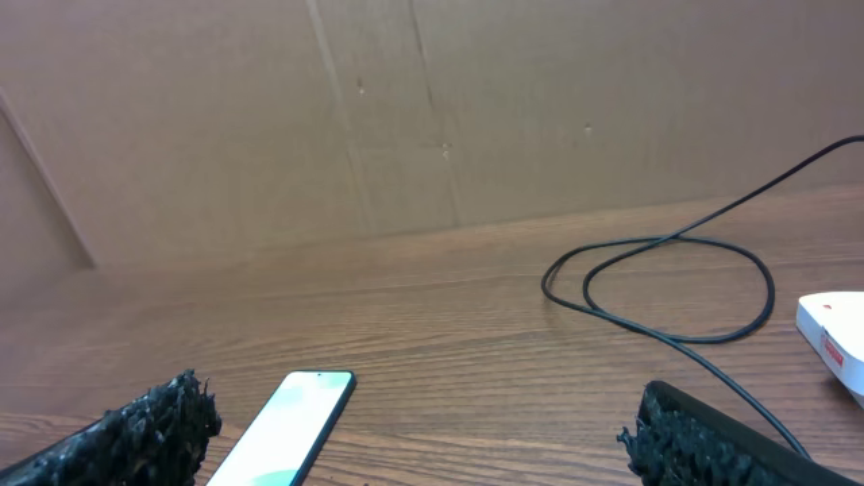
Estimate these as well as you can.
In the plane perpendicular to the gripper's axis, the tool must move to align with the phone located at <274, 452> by 12.0 cm left and 21.9 cm down.
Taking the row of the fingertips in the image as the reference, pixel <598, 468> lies below it.
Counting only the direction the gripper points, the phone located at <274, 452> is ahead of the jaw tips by 16.6 cm.
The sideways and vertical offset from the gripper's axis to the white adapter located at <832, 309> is 27.8 cm right and 9.7 cm down.
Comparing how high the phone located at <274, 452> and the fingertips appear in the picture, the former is lower.
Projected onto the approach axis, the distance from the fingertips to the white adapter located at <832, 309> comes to 18.4 cm.
